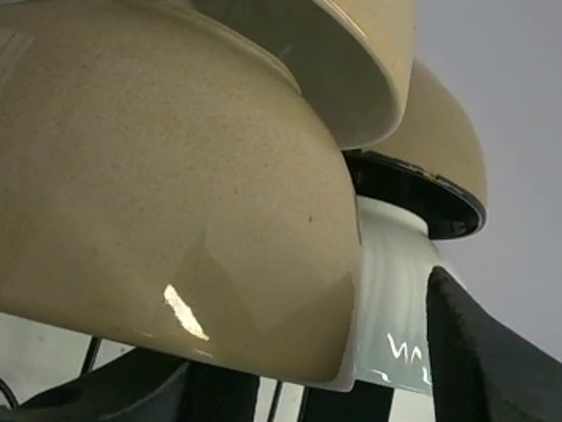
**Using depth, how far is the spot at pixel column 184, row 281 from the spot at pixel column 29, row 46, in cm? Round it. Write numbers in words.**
five centimetres

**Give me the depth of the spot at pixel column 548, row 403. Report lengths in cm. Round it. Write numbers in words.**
seven centimetres

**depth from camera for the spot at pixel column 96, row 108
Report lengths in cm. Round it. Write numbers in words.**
ten centimetres

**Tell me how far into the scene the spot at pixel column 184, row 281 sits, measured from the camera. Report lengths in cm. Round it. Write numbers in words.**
ten centimetres

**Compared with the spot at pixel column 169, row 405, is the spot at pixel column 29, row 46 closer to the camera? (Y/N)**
N

